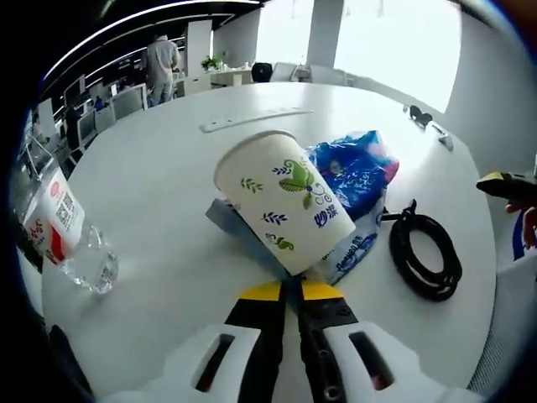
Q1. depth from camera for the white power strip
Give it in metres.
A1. 0.339

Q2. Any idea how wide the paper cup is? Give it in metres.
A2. 0.054

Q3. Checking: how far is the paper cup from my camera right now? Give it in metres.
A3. 0.098

